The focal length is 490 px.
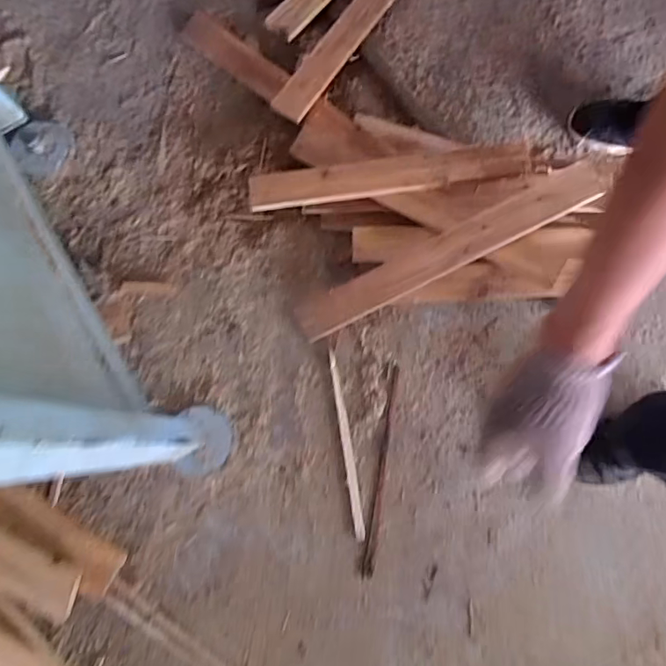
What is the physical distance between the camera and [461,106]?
3.269 feet

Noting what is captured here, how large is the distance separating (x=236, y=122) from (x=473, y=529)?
34.45 inches

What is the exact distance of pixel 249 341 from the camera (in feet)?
2.934

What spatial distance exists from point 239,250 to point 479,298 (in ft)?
1.468

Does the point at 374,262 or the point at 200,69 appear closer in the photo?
the point at 374,262

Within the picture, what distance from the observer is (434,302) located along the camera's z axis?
2.880 feet

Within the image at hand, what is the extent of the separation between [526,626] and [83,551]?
693 millimetres

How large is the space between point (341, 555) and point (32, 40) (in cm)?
119.4

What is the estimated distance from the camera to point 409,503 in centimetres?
82.2

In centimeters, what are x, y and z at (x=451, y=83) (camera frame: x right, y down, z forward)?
(24.0, -50.9, 100.7)

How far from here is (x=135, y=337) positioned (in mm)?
890

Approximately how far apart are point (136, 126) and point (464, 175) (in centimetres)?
65.0

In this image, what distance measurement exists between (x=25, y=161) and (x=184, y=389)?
0.546 m

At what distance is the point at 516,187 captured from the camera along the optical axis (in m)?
0.849

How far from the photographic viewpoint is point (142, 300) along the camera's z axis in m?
0.905

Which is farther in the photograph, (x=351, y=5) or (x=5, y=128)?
(x=351, y=5)

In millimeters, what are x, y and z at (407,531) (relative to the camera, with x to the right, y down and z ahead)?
(122, 325, 812)

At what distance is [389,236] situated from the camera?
0.885 m

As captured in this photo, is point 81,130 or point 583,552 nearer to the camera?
point 583,552

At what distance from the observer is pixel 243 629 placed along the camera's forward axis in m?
0.788

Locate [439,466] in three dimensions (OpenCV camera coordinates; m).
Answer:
(0.181, 0.226, 0.840)
